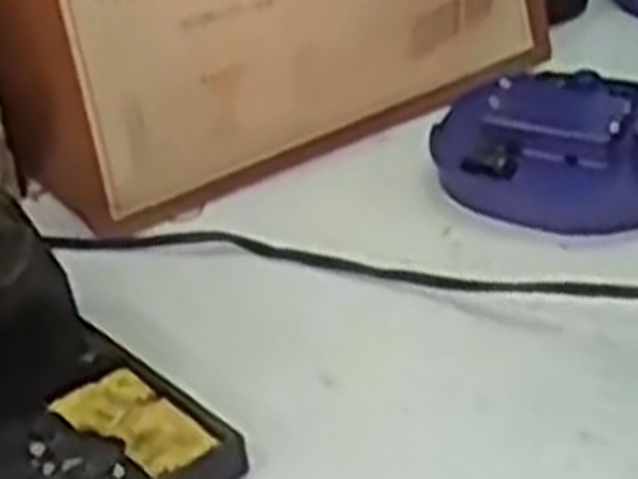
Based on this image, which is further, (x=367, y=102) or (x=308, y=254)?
(x=367, y=102)

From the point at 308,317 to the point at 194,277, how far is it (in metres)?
0.05

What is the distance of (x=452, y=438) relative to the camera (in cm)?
45.0

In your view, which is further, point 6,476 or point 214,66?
point 214,66

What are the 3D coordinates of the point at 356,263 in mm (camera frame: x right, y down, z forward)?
(14, 9, 526)

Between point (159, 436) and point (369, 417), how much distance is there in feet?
0.23

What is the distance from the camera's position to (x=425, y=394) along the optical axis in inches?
18.40

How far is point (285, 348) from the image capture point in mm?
490

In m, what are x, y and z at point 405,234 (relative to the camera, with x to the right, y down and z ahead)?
(0.033, -0.002, 0.545)

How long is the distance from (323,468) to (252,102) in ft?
0.61

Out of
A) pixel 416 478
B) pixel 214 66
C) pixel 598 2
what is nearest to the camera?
pixel 416 478

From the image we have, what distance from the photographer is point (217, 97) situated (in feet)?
1.87

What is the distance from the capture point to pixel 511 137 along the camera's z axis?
1.865 feet

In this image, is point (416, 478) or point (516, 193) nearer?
point (416, 478)

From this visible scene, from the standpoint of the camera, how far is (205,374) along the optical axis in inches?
18.86

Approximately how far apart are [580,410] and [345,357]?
0.09 metres

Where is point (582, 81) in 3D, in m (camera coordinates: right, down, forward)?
(0.110, -0.066, 0.588)

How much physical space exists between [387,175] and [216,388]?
0.14m

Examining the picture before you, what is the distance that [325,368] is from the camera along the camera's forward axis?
0.48 metres

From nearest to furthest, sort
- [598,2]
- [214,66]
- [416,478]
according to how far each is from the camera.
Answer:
1. [416,478]
2. [214,66]
3. [598,2]

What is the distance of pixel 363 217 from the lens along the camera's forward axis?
1.832ft

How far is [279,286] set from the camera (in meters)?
0.52

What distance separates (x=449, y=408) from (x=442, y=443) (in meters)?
0.01
